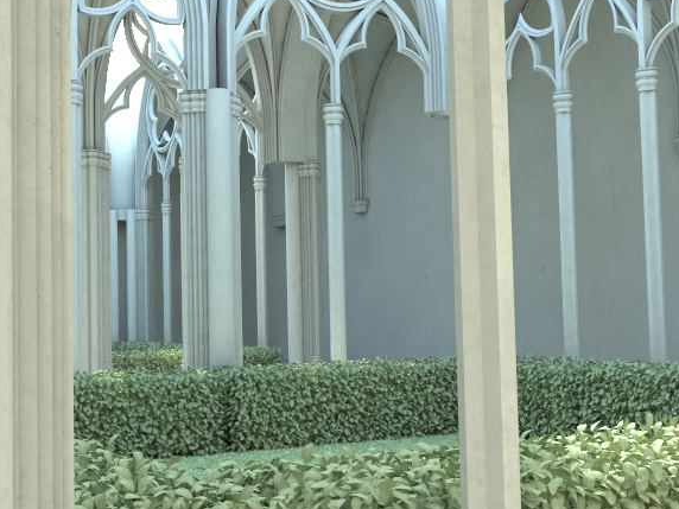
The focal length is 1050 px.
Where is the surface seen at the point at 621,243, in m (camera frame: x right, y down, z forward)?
(4.57, -0.17, 17.52)

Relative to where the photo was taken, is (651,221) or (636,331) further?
(636,331)

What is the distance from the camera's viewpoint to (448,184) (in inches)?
845

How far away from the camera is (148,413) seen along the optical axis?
34.6ft

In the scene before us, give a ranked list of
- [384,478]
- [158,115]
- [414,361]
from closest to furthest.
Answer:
1. [384,478]
2. [414,361]
3. [158,115]

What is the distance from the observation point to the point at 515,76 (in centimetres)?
1975

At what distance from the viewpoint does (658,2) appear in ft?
53.8

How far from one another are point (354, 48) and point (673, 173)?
6200 millimetres

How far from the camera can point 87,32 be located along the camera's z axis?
52.0ft

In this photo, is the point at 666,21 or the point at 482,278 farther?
the point at 666,21

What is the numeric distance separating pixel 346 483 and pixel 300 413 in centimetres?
781

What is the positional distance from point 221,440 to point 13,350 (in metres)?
8.58

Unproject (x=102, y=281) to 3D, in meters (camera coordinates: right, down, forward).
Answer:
(-3.63, 0.42, 15.94)

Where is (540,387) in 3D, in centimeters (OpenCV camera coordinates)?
(213, 141, 1140)

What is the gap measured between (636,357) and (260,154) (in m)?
6.94

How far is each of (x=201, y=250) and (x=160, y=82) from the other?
5795 millimetres

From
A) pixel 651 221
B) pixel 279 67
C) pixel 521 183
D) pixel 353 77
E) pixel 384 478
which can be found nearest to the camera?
pixel 384 478

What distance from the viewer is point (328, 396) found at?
1160 centimetres

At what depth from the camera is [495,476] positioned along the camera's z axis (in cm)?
317

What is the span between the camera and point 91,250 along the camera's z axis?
51.6ft

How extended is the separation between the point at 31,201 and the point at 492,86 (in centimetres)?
148

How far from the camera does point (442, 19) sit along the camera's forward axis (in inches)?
555
